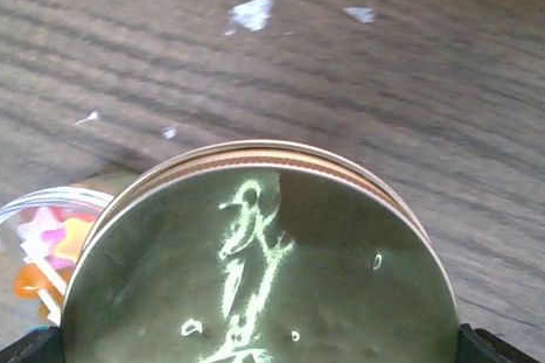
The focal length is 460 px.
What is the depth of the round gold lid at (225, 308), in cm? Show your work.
True size ≈ 7.6 cm
Edge pixels: (65, 308), (455, 308)
Size in pixels = 455 − 65 = 390 px
Depth = focal length × true size / size in pixels = 460 × 7.6 / 390 = 9.0 cm
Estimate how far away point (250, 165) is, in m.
0.082
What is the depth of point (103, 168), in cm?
19.8
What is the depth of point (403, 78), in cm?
18.0
